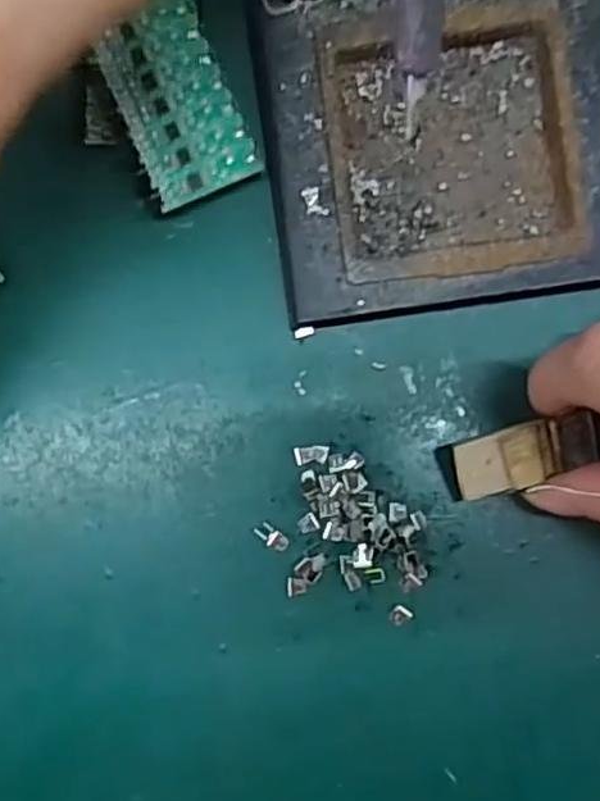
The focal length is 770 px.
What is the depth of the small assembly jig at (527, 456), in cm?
21.8
